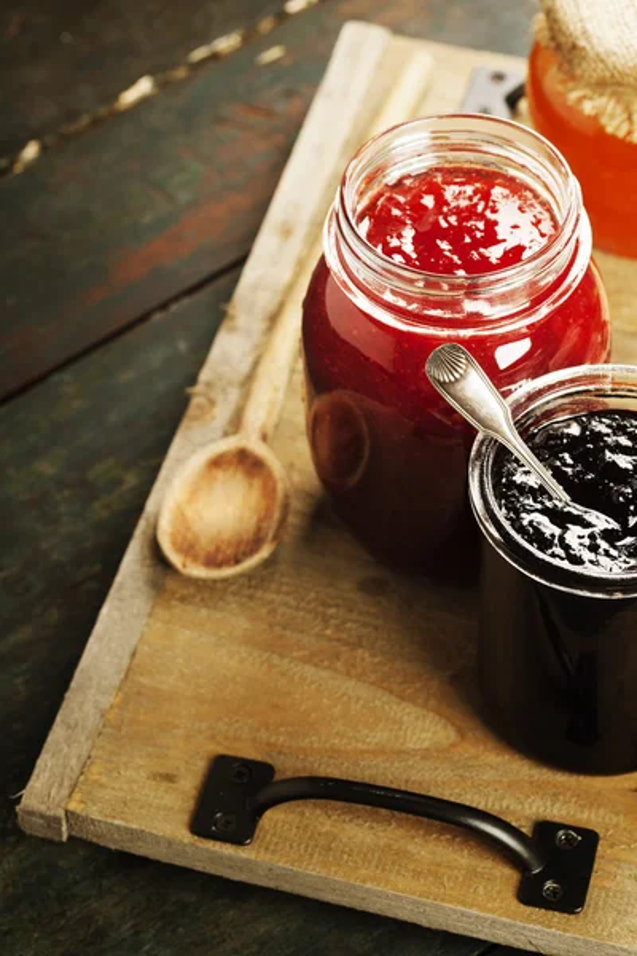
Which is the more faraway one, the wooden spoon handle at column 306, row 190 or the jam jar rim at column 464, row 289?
wooden spoon handle

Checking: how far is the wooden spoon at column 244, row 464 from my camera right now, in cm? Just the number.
67

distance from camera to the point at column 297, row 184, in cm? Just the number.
76

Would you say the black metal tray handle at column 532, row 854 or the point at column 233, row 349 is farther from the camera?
point at column 233, row 349

